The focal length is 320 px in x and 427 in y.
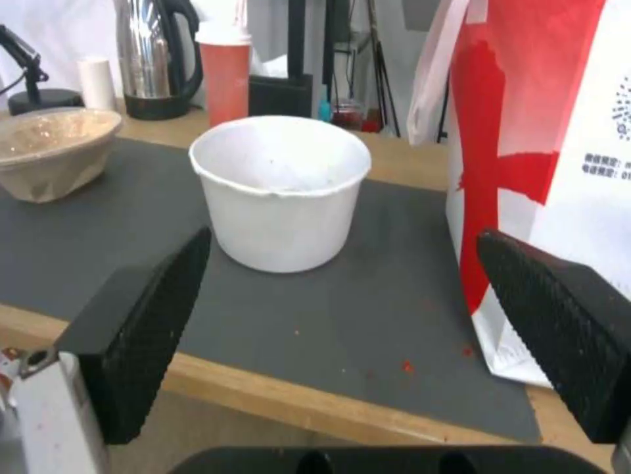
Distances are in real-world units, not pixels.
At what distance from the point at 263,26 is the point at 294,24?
0.087 meters

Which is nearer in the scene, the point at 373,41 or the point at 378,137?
the point at 378,137

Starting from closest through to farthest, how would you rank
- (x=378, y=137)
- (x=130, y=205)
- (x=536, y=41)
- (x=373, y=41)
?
(x=536, y=41) → (x=130, y=205) → (x=378, y=137) → (x=373, y=41)

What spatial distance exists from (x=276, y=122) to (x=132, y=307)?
0.471m

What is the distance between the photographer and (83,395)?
64 mm

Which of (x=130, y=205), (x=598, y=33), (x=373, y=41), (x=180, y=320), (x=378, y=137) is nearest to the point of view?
(x=180, y=320)

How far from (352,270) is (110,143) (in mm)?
429

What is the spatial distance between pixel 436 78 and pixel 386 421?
0.237 metres

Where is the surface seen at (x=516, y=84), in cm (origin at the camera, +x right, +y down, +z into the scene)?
(16.2, -9.3, 25.9)

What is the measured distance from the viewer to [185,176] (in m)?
0.575

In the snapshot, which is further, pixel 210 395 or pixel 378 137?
pixel 378 137

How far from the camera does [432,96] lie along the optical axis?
31.5 cm

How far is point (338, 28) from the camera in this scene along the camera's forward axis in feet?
5.600

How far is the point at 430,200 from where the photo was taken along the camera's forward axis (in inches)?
22.40

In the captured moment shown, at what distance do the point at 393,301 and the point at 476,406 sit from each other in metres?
0.118

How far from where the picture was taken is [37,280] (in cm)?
35.3

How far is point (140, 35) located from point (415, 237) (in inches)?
28.24

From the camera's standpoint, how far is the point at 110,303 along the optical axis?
78 millimetres

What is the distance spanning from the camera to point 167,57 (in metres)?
0.787

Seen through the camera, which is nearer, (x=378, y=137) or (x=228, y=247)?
(x=228, y=247)

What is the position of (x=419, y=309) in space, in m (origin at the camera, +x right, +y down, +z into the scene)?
(0.114, 0.060, 0.357)

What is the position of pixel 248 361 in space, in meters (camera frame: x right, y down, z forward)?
(-0.063, 0.085, 0.290)

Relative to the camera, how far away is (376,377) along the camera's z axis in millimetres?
286
